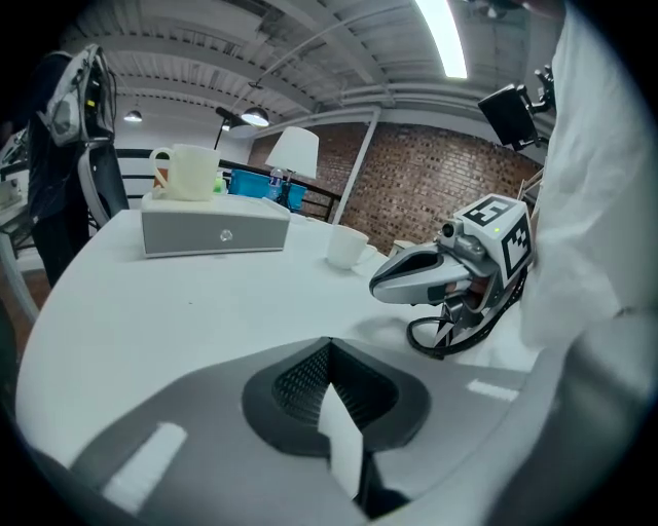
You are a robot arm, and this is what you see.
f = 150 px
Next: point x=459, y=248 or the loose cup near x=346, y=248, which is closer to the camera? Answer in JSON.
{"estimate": "point x=459, y=248"}
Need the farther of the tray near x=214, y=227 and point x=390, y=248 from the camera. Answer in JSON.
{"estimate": "point x=390, y=248"}
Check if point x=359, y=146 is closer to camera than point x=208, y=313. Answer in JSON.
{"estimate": false}
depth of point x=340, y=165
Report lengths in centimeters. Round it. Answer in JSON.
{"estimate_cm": 255}
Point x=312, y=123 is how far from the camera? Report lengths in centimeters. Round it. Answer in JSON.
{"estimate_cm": 288}
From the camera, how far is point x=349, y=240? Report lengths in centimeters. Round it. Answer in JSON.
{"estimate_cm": 30}
